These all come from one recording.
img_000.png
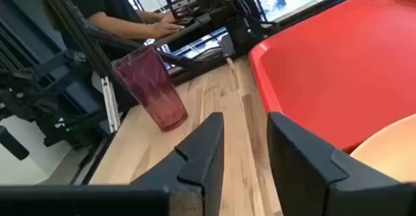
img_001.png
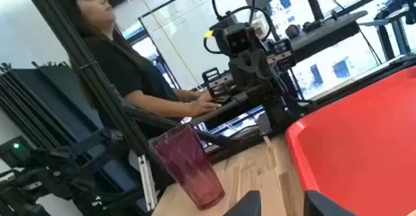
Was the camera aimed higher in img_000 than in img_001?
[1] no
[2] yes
1
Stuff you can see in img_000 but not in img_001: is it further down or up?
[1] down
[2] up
1
